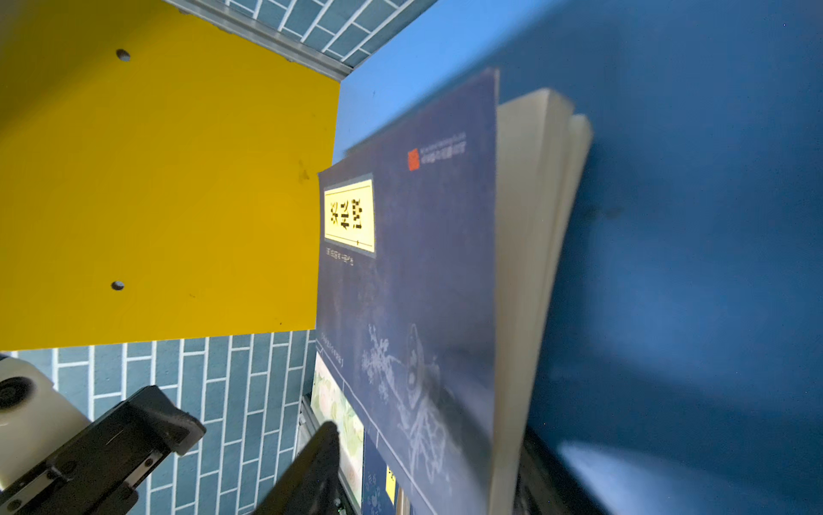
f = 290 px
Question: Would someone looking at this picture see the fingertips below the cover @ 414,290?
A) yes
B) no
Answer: A)

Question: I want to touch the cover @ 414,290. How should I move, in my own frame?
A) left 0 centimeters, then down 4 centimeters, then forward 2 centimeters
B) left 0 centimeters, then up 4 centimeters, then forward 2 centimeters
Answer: B)

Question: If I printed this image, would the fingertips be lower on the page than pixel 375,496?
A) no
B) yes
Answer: A)

